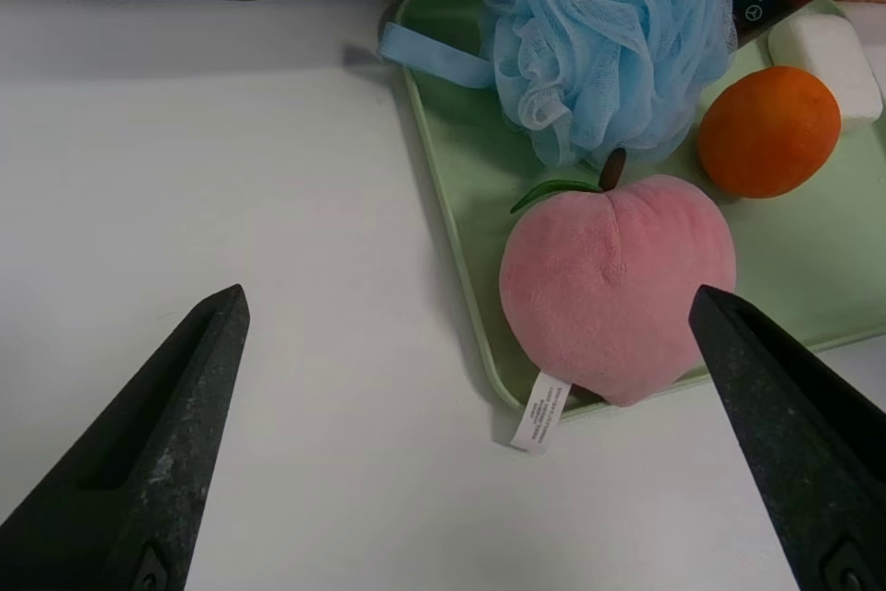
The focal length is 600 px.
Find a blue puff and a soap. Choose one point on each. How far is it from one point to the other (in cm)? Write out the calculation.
Blue puff: pixel (607, 59), depth ~ 27.9 cm
Soap: pixel (815, 45), depth ~ 41.6 cm
Offset across the image ~ 20.5 cm
Depth offset = 41.6 - 27.9 = 13.7 cm
Straight-line distance = sqrt(offset across the image**2 + depth offset**2) = sqrt(20.5**2 + 13.7**2) = 24.7 cm
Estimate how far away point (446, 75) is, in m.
0.321
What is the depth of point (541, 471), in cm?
31.3
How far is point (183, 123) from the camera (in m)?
0.312
